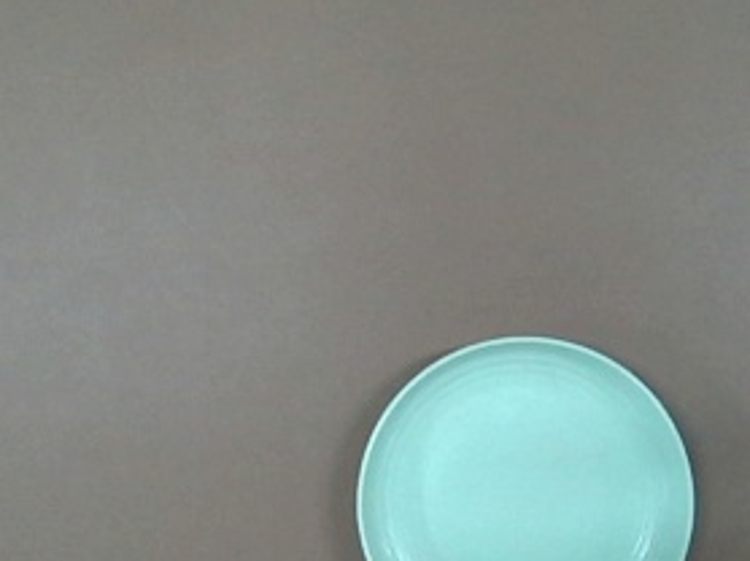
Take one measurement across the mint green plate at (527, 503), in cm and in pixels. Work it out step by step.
Physical size: about 19.9 cm
Edge pixels: (357, 504), (691, 504)
Size in the image = 691 - 357 = 334 px
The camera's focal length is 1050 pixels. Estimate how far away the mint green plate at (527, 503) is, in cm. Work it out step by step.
Depth = focal length * physical size / size in the image = 1050 * 19.9 / 334 = 62.6 cm
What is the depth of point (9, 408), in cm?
64.8
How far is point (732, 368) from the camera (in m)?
0.644
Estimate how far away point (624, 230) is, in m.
0.644
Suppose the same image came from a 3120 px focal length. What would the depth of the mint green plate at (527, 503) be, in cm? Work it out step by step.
Depth = focal length * physical size / size in the image = 3120 * 19.9 / 334 = 185.9 cm
